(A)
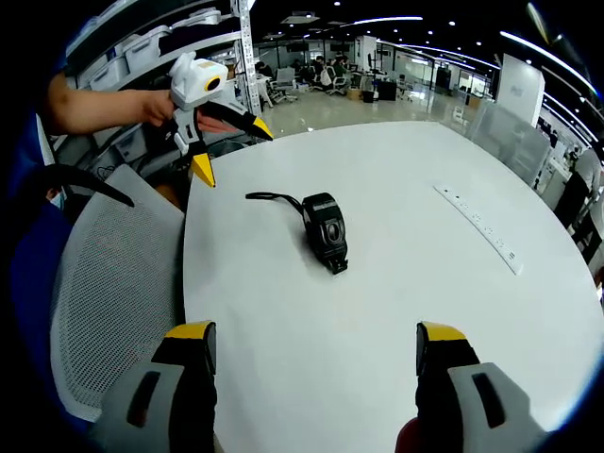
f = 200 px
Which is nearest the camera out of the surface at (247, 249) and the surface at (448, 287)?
The surface at (448, 287).
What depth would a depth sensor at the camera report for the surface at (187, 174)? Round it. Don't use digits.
One hundred six centimetres.
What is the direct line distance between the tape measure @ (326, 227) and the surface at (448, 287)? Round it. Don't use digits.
Twenty-two centimetres.
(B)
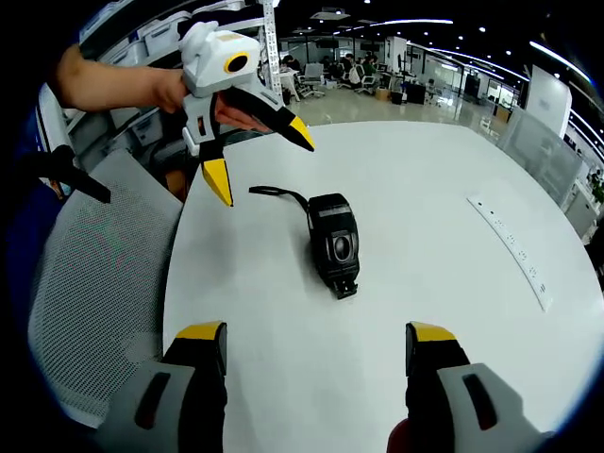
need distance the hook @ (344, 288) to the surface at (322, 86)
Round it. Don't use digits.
Five hundred eighty-six centimetres.
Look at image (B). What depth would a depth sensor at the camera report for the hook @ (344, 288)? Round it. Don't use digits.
Twenty-one centimetres.
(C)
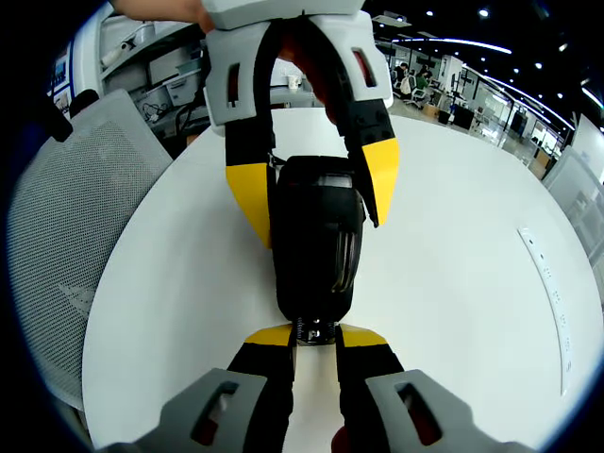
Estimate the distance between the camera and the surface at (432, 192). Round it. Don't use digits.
Twenty-three centimetres.
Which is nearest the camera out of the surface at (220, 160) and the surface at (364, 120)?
The surface at (364, 120).
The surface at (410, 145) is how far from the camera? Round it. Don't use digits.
Thirty-two centimetres.
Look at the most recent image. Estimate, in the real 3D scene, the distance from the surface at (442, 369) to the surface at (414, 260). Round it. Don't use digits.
Ten centimetres.
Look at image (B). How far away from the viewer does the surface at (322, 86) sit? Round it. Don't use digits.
Four hundred forty-six centimetres.
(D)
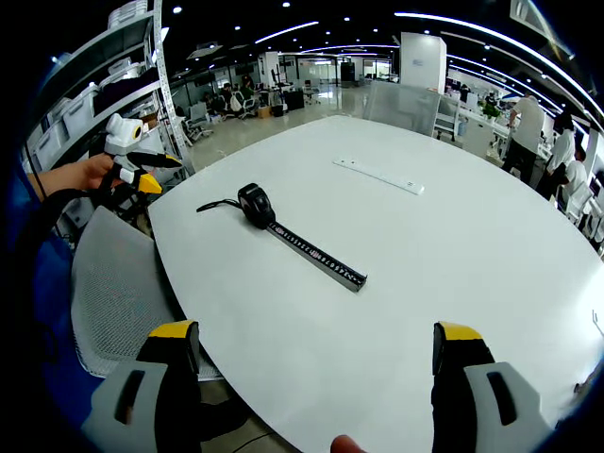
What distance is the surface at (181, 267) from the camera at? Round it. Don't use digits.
Thirty-seven centimetres.
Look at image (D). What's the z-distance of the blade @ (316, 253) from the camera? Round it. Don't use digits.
Thirty-five centimetres.
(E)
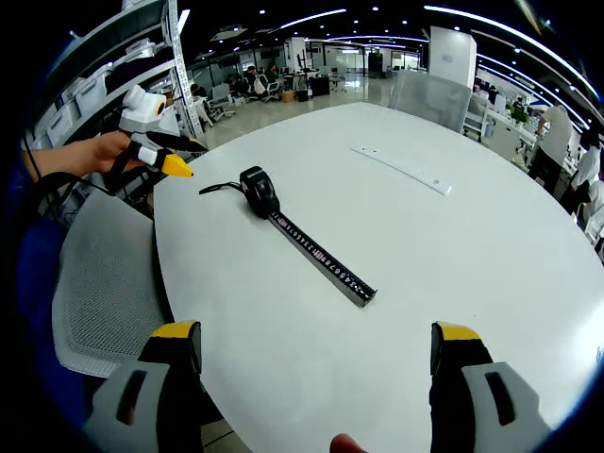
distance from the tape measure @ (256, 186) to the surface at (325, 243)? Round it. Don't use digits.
Fifteen centimetres.
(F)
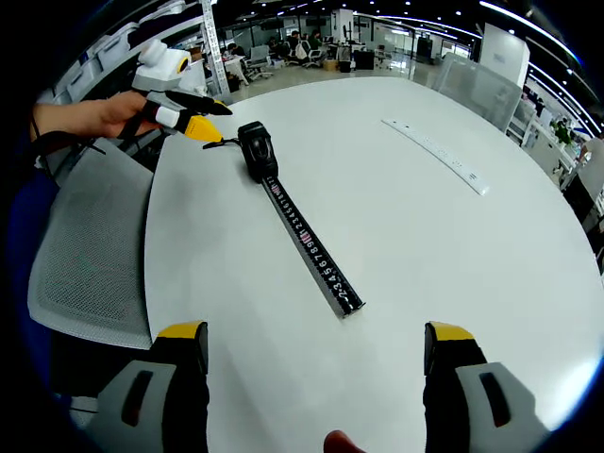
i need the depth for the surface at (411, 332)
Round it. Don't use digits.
Seventeen centimetres.
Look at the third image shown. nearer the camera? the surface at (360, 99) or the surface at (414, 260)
The surface at (360, 99).
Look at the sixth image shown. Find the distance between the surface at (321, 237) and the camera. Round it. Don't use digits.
Twenty-five centimetres.
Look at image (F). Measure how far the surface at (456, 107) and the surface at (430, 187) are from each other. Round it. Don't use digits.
Sixty-six centimetres.
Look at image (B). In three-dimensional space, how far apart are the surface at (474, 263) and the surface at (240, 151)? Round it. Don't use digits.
Fifty-nine centimetres.
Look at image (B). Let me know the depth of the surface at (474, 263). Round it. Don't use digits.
Twenty-two centimetres.
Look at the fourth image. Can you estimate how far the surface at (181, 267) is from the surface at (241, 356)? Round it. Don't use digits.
Twenty-four centimetres.
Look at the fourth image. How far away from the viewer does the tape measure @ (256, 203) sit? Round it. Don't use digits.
Thirty-nine centimetres.
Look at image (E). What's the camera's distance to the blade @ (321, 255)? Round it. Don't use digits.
Thirty centimetres.
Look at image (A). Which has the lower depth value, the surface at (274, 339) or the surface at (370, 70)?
The surface at (274, 339).
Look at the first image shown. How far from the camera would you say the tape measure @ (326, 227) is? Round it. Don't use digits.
Twenty-six centimetres.
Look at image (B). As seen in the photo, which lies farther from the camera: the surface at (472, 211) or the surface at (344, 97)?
The surface at (344, 97).
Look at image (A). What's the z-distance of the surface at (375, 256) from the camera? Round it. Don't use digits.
Thirty centimetres.
